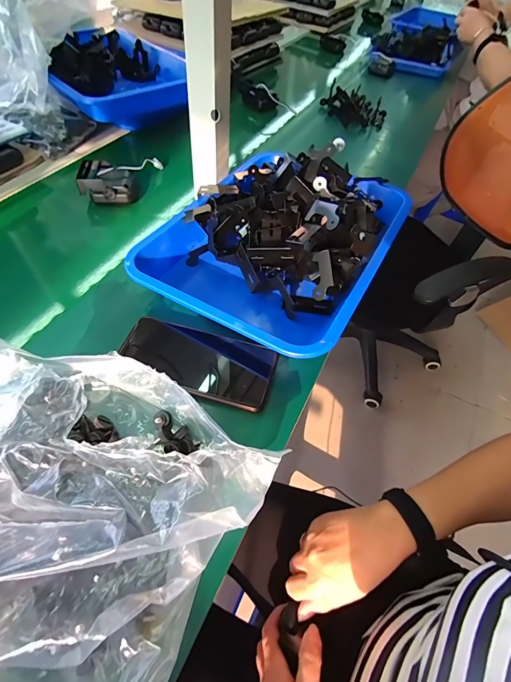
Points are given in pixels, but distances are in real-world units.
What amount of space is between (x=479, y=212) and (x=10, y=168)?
43.89 inches

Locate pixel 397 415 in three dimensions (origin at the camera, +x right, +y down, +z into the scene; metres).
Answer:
(0.488, 0.258, 1.166)

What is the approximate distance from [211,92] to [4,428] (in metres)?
0.429

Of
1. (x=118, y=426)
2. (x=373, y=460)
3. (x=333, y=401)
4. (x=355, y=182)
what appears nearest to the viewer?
(x=118, y=426)

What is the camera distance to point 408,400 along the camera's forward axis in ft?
3.983

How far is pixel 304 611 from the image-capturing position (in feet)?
1.133

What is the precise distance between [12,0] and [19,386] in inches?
22.29

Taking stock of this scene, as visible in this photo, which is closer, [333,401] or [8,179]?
[8,179]

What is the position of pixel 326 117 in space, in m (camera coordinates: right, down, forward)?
(0.167, -0.528, 0.803)

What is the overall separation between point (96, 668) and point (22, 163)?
676mm

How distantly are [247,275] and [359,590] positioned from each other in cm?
35.5

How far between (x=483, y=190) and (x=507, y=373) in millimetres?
744

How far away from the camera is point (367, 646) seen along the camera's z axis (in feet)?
1.160

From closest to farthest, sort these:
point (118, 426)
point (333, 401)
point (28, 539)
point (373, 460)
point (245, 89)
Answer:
point (28, 539) → point (118, 426) → point (245, 89) → point (373, 460) → point (333, 401)

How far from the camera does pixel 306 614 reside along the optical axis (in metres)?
0.345

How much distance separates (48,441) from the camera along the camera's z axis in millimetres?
227

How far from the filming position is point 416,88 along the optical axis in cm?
103.7

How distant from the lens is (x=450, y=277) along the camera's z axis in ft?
2.320

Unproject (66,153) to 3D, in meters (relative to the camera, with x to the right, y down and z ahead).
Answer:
(-0.342, -0.339, 0.615)

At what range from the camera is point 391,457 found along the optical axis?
1069 mm

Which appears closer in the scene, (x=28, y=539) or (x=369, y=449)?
(x=28, y=539)

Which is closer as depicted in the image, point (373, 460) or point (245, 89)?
point (245, 89)

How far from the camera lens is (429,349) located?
1251 mm
